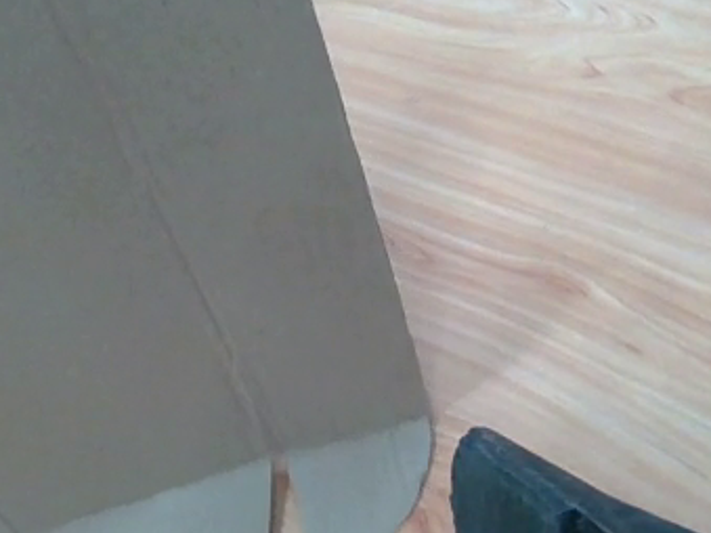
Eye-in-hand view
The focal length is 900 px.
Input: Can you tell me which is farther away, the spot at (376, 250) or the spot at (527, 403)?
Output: The spot at (527, 403)
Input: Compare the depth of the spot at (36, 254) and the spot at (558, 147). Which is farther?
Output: The spot at (558, 147)
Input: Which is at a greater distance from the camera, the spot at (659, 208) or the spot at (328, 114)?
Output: The spot at (659, 208)
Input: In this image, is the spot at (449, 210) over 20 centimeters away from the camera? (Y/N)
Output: Y
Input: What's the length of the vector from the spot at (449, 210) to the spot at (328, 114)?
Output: Approximately 12.6 centimeters
